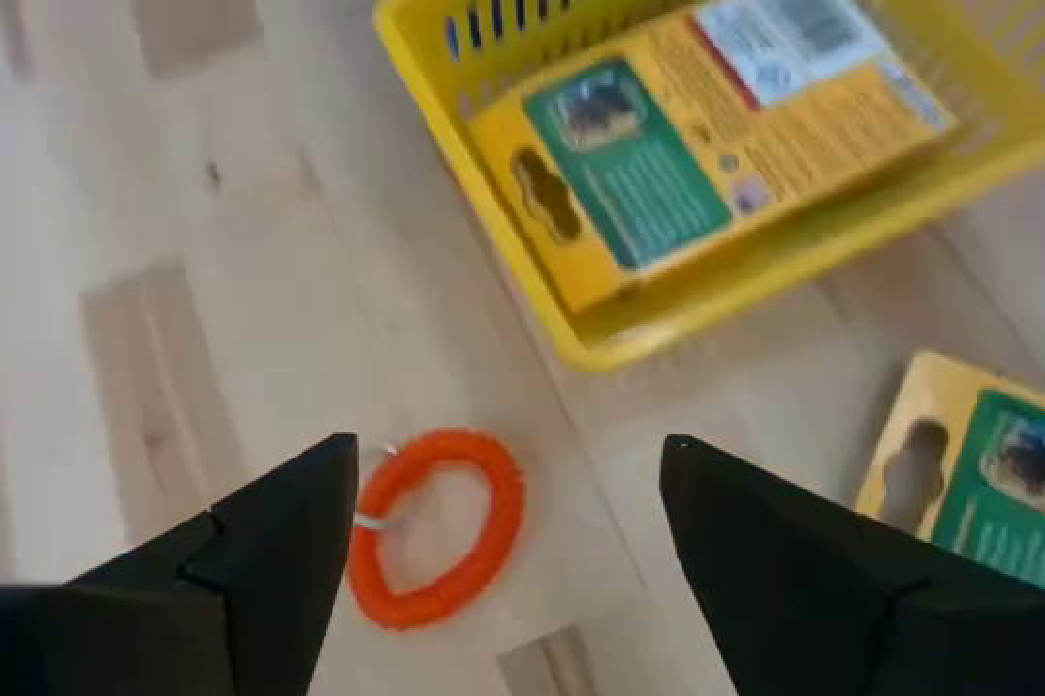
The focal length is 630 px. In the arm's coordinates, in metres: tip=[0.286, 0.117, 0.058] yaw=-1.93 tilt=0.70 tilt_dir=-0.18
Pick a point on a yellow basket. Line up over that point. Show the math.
Yellow basket: pixel (985, 47)
Going straight down, the gripper lands at: (524, 496)
Error right in the image ≈ 0.125 m
Error up in the image ≈ 0.111 m
Image right, in the arm's axes = (cos(yaw), sin(yaw)) = (cos(-1.93), sin(-1.93)) = (-0.352, -0.936)
Image up, in the arm's axes = (-sin(yaw), cos(yaw)) = (0.936, -0.352)
Move = error right × image right + error up × image up = 0.125 × (-0.352, -0.936) + 0.111 × (0.936, -0.352) = (0.060, -0.156) m
Goal = tip + move = (0.286, 0.117) + (0.060, -0.156) = (0.346, -0.039) m
Distance to move = √(0.060² + (-0.156)²) = 0.167 m
Lined up already (within 0.02 m)? 0.167 ≥ 0.02, so no
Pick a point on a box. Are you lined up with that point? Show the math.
Box: pixel (735, 109)
Going straight down, the gripper lands at: (524, 496)
Error right in the image ≈ 0.063 m
Error up in the image ≈ 0.103 m
Image right, in the arm's axes = (cos(yaw), sin(yaw)) = (cos(-1.93), sin(-1.93)) = (-0.352, -0.936)
Image up, in the arm's axes = (-sin(yaw), cos(yaw)) = (0.936, -0.352)
Move = error right × image right + error up × image up = 0.063 × (-0.352, -0.936) + 0.103 × (0.936, -0.352) = (0.074, -0.095) m
Goal = tip + move = (0.286, 0.117) + (0.074, -0.095) = (0.360, 0.022) m
Distance to move = √(0.074² + (-0.095)²) = 0.120 m
Lined up (within 0.02 m)? 0.120 ≥ 0.02, so no
